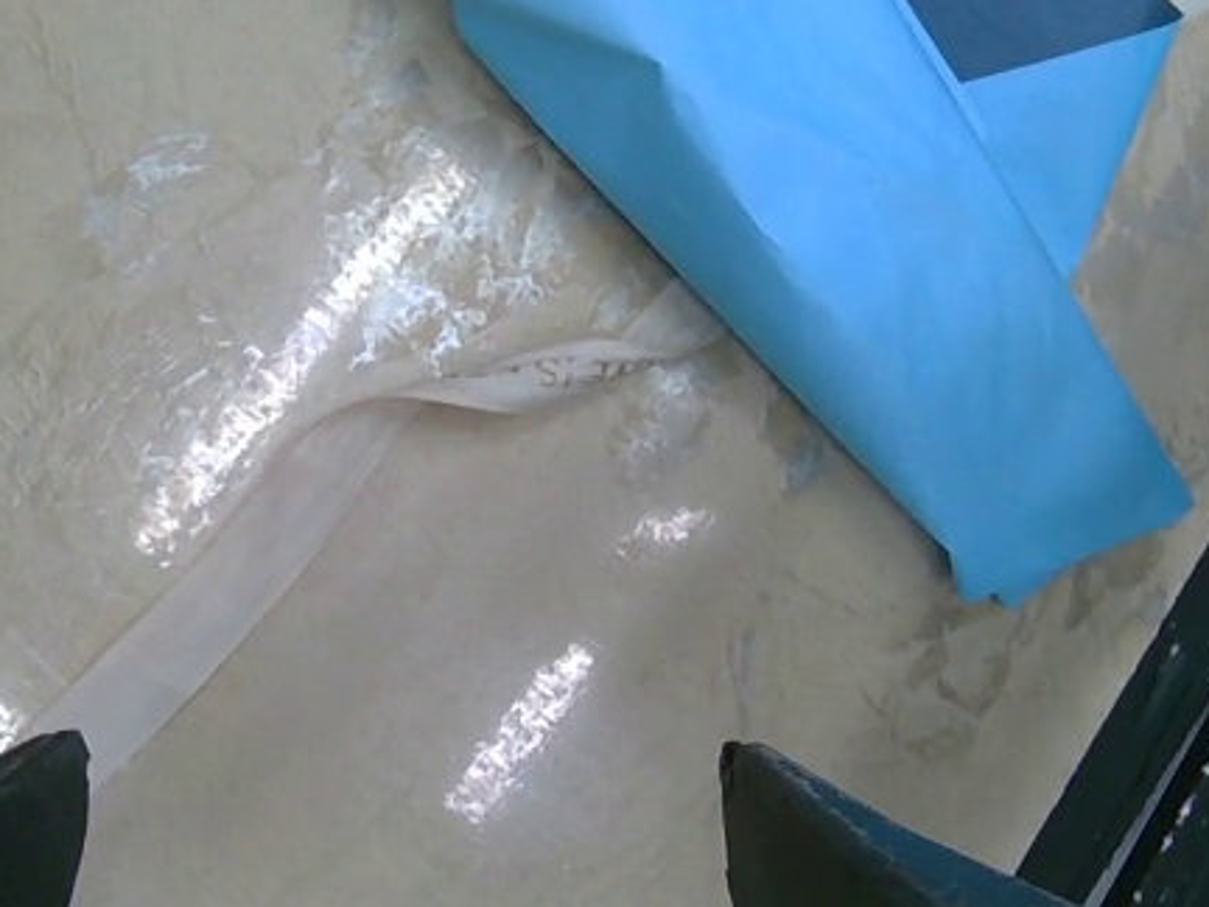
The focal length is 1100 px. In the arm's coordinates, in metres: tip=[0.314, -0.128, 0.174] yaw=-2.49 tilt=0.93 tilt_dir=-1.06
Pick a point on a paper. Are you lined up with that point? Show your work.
Paper: at (868, 132)
Going straight down, the gripper lands at: (316, 713)
Error right in the image ~ 0.145 m
Error up in the image ~ 0.159 m
Image right, in the arm's axes = (cos(yaw), sin(yaw)) = (cos(-2.49), sin(-2.49)) = (-0.795, -0.606)
Image up, in the arm's axes = (-sin(yaw), cos(yaw)) = (0.606, -0.795)
Move = error right * image right + error up * image up = 0.145 * (-0.795, -0.606) + 0.159 * (0.606, -0.795) = (-0.019, -0.214) m
Target = tip + move = (0.314, -0.128) + (-0.019, -0.214) = (0.295, -0.342) m
Length of the move = sqrt((-0.019)**2 + (-0.214)**2) = 0.215 m
Lined up (within 0.02 m)? 0.215 >= 0.02, so no
